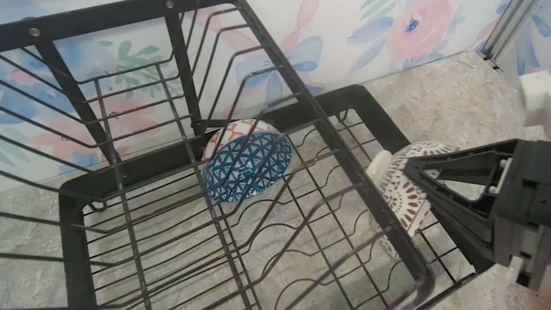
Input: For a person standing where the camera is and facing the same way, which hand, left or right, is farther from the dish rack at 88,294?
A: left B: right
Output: B: right
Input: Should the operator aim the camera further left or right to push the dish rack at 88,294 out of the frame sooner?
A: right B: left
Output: A: right
